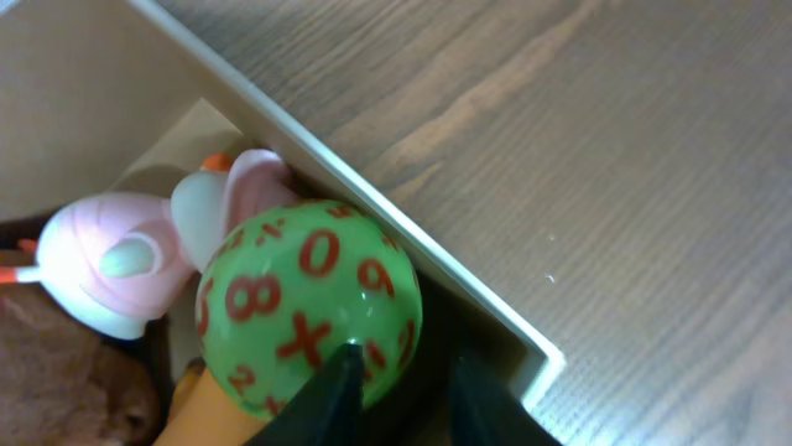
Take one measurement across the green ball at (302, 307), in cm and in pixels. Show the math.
Actual size ~ 5.6 cm
Endpoints: (196, 321), (419, 293)
Size in the image = sqrt((419 - 196)**2 + (321 - 293)**2) = 225 px
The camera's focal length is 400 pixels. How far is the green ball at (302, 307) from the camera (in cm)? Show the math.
Distance from the camera = focal length * actual size / size in the image = 400 * 5.6 / 225 = 10.0 cm
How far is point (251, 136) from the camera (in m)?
0.188
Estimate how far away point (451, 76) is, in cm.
21.8
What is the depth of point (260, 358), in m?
0.090
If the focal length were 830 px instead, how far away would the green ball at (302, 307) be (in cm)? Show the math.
Distance from the camera = focal length * actual size / size in the image = 830 * 5.6 / 225 = 20.7 cm
